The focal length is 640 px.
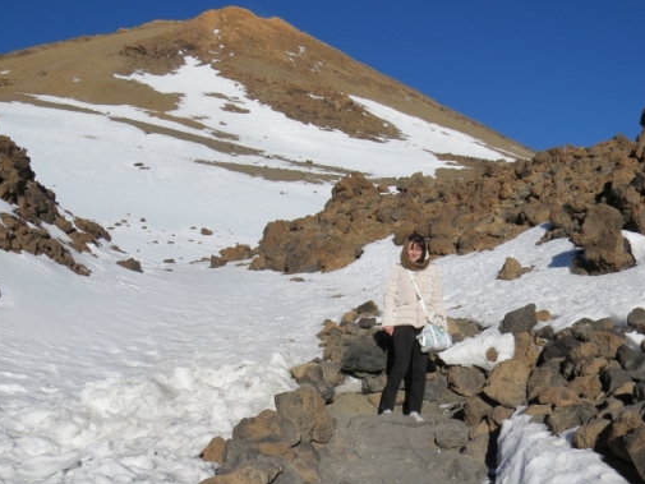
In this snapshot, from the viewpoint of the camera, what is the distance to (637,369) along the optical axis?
6.02m

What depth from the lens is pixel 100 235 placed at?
18906 millimetres

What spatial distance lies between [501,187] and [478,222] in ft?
6.66

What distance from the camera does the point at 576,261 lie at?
415 inches

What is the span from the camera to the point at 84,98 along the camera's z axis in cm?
6964

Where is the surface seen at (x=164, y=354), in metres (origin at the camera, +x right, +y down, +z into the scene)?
(-2.29, 1.63, 9.34)

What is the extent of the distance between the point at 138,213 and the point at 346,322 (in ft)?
60.5

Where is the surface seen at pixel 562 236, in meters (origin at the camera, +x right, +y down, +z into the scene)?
(4.75, -0.10, 12.52)

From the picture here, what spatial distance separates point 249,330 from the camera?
10947 mm

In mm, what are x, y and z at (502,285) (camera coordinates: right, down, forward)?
(3155, 761, 11099)

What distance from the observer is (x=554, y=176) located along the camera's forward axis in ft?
53.0

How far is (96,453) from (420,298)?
3.42 m

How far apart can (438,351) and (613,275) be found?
3486mm

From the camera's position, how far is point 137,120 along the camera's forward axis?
53874 mm

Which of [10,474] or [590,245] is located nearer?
[10,474]

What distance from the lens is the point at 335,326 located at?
9922 mm

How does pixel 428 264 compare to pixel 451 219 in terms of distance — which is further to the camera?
pixel 451 219

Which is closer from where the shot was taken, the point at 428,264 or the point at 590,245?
the point at 428,264

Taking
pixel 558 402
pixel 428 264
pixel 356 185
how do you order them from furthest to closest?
pixel 356 185
pixel 428 264
pixel 558 402

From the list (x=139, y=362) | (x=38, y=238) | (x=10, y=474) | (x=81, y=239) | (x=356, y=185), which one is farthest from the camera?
(x=356, y=185)

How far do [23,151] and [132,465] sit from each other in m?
16.5

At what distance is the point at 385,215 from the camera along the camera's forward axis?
1960 centimetres

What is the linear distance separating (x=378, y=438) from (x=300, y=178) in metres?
31.8
